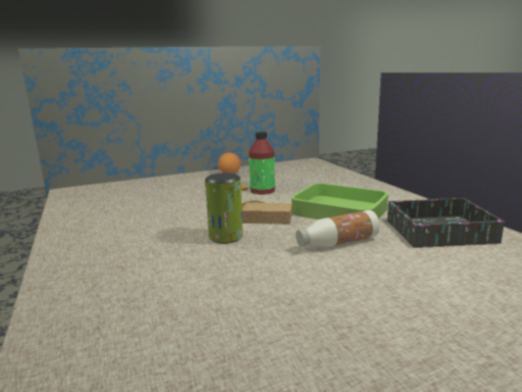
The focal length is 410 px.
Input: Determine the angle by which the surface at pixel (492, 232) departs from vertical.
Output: approx. 0°
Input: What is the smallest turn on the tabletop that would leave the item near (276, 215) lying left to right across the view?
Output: approx. 8°
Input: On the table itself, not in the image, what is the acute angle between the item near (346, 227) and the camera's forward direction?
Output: approx. 67°
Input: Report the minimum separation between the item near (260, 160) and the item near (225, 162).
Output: approx. 142 mm
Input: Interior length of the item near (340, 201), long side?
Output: approx. 173 mm
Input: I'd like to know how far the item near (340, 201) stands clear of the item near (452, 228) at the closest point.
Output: approx. 17 mm
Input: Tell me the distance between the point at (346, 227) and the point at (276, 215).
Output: approx. 171 mm
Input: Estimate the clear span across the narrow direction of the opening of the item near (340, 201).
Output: approx. 137 mm
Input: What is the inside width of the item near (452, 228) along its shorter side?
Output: approx. 128 mm
